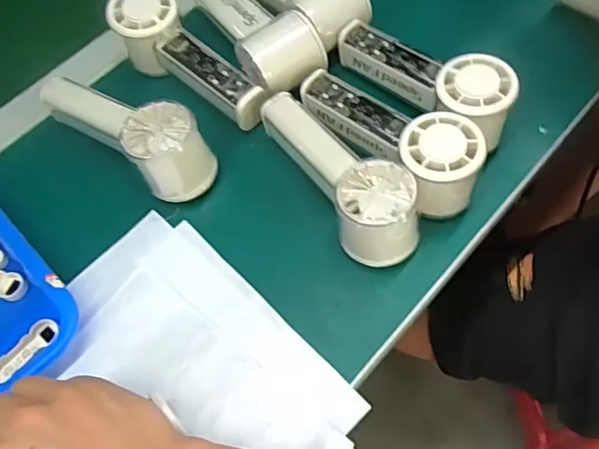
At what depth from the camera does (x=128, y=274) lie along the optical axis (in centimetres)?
39.6

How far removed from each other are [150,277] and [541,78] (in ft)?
1.202

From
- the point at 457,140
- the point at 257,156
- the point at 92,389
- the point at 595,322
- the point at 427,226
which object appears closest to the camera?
the point at 92,389

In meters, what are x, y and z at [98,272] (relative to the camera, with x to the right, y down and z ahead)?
(-0.150, 0.036, 0.399)

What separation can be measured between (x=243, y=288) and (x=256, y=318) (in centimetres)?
2.4

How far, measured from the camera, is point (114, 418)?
27.4 centimetres

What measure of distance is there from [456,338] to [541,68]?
0.292m

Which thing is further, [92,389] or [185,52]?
[185,52]

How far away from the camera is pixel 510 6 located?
49.6 cm

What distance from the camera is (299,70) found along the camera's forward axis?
42.3 cm

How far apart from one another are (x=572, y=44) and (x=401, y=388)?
0.731 metres

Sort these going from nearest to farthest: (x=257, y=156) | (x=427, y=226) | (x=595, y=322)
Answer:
1. (x=427, y=226)
2. (x=257, y=156)
3. (x=595, y=322)

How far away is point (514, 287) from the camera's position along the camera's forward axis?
1.820 feet

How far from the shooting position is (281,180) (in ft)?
1.400

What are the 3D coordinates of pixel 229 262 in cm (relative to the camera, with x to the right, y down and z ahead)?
(-5.2, 2.8, 39.5)

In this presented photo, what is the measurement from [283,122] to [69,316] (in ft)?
0.672

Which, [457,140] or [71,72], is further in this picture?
[71,72]

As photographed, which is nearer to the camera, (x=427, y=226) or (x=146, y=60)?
(x=427, y=226)

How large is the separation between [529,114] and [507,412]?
2.399ft

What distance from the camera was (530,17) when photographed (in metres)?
0.485

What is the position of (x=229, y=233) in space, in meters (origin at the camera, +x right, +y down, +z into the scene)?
(-0.054, 0.007, 0.409)

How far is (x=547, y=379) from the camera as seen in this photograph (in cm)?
52.9

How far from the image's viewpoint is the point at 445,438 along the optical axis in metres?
0.992
